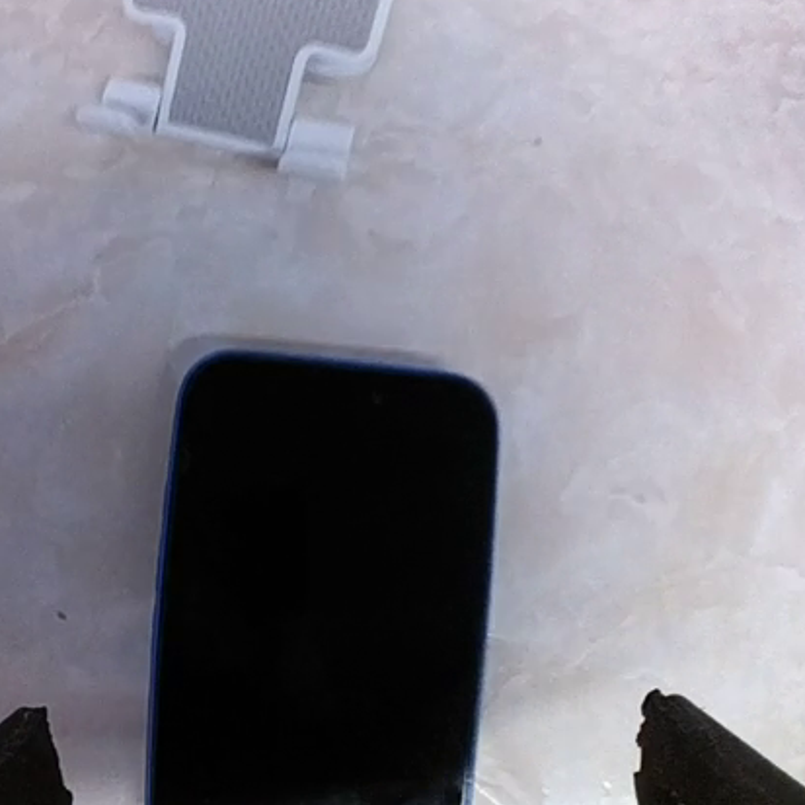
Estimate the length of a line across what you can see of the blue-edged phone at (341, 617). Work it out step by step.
Physical size ≈ 7.1 cm
Edges: (155, 605), (486, 628)
Size in pixels = sqrt((486 - 155)^2 + (628 - 605)^2) = 332 px
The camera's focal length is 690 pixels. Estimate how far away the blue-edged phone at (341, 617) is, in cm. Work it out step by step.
Distance from the camera = focal length * physical size / size in pixels = 690 * 7.1 / 332 = 14.8 cm
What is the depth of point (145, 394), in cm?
15.4
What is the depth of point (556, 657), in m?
0.152
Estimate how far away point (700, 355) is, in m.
0.176
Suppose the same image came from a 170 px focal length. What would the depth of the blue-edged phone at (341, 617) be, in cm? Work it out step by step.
Distance from the camera = focal length * physical size / size in pixels = 170 * 7.1 / 332 = 3.6 cm
